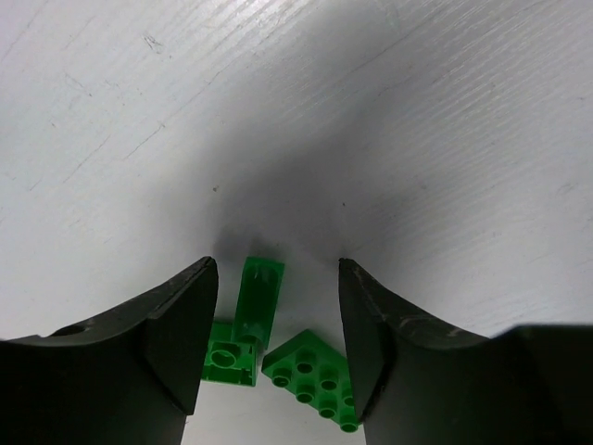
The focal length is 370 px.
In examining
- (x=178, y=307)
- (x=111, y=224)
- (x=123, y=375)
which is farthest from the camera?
(x=111, y=224)

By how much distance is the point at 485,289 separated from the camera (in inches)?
5.85

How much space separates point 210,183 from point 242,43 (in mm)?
50

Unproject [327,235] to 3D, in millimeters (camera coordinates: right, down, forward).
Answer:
(15, 4, 143)

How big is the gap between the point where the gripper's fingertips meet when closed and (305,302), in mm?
25

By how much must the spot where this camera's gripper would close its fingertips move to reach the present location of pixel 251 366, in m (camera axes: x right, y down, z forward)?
(-0.013, 0.051, 0.026)

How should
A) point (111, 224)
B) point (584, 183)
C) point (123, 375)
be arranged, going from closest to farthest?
point (123, 375)
point (584, 183)
point (111, 224)

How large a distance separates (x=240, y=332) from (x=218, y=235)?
42 mm

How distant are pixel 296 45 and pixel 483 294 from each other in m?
0.121

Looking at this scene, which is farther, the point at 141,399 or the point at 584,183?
the point at 584,183

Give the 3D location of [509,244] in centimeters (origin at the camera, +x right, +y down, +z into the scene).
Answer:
(8.3, 0.7, 13.6)

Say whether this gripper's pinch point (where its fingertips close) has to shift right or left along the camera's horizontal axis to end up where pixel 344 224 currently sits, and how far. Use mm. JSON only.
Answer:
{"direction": "right", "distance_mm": 26}

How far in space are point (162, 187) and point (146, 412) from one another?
83 mm

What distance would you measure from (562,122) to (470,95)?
0.031 metres

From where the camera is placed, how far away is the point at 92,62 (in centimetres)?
11.8

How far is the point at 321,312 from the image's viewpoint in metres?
0.164

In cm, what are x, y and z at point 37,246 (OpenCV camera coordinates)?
(-11.3, 0.9, 16.1)

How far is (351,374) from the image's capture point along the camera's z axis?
11.9cm

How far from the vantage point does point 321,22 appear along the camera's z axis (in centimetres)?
10.5

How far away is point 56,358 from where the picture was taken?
0.049 m

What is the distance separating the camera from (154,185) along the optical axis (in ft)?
0.457

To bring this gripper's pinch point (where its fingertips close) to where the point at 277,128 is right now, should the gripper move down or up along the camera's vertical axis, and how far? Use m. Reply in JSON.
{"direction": "up", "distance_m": 0.050}

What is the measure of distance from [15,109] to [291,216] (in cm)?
10.7

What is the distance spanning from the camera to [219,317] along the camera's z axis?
0.565ft

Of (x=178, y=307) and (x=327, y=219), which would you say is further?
(x=327, y=219)

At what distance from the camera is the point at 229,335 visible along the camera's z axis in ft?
0.549

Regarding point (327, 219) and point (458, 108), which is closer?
point (458, 108)
